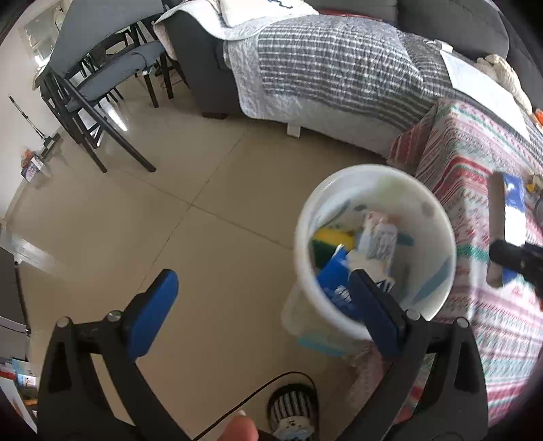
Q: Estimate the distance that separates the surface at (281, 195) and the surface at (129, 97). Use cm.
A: 166.1 centimeters
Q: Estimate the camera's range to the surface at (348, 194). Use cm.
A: 24.5 centimeters
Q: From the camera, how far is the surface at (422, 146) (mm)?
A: 351 millimeters
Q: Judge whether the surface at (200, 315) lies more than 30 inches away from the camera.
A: No
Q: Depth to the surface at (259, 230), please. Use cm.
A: 53.9 centimeters
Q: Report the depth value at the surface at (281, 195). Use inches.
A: 22.8 inches
